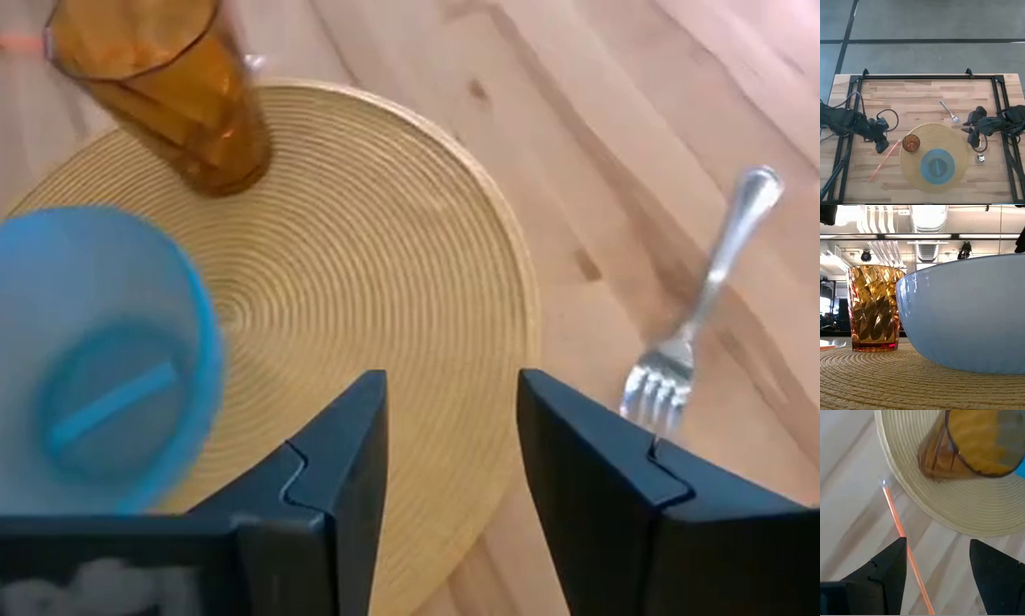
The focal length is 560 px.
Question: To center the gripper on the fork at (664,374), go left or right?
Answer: right

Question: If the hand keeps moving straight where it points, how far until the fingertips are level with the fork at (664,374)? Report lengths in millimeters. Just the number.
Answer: 157

